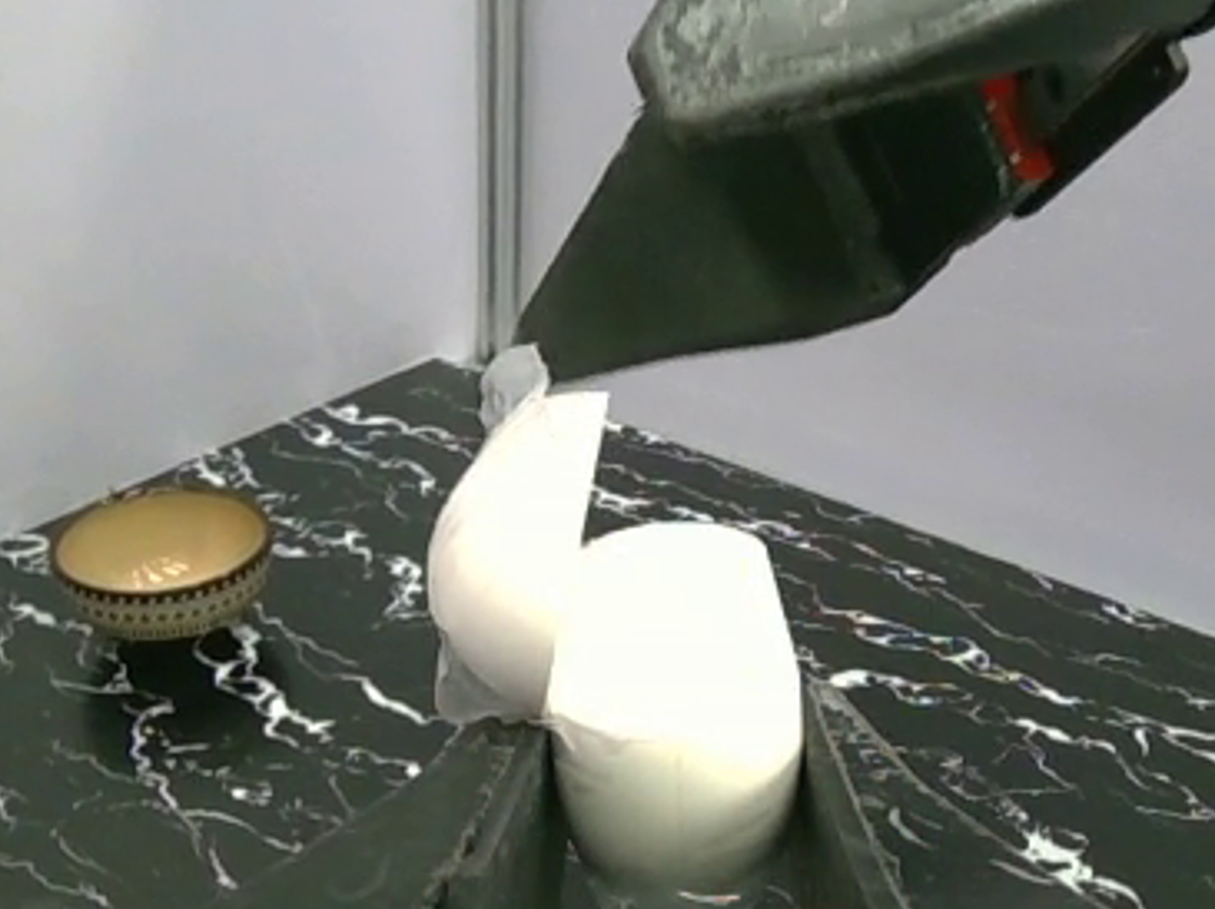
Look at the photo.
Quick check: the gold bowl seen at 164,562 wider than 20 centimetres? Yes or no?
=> no
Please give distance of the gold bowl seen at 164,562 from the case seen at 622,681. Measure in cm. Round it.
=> approx. 65 centimetres
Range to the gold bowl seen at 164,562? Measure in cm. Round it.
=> approx. 70 centimetres
